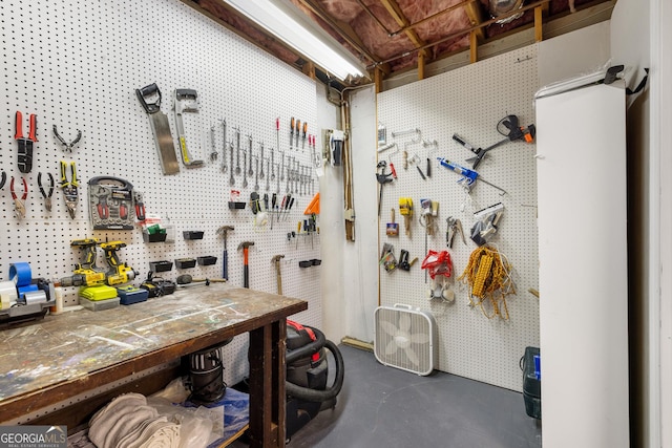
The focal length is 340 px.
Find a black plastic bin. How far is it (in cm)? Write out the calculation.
Location: (531, 384)
Edge pixels: (528, 347), (534, 418)
Apparent size = √((534 − 528)² + (418 − 347)²) = 71 px
Actual size ≈ 36.1 cm
Depth = focal length × actual size / apparent size = 340 × 36.1 / 71 = 172.9 cm
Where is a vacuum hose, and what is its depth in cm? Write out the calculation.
Location: (308, 353)
Edge pixels: (313, 402), (321, 332)
Apparent size = √((321 − 313)² + (402 − 332)²) = 70 px
Actual size ≈ 36.6 cm
Depth = focal length × actual size / apparent size = 340 × 36.6 / 70 = 177.8 cm
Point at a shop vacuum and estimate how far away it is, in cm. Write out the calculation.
Location: (307, 376)
Edge pixels: (288, 440), (314, 328)
Apparent size = √((314 − 288)² + (440 − 328)²) = 115 px
Actual size ≈ 61.0 cm
Depth = focal length × actual size / apparent size = 340 × 61.0 / 115 = 180.3 cm
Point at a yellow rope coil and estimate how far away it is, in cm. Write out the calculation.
Location: (488, 280)
Edge pixels: (480, 247), (500, 317)
Apparent size = √((500 − 480)² + (317 − 247)²) = 73 px
Actual size ≈ 44.8 cm
Depth = focal length × actual size / apparent size = 340 × 44.8 / 73 = 208.7 cm
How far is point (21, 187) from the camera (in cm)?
127.4
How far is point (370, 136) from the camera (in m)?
2.74
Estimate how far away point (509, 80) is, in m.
2.10
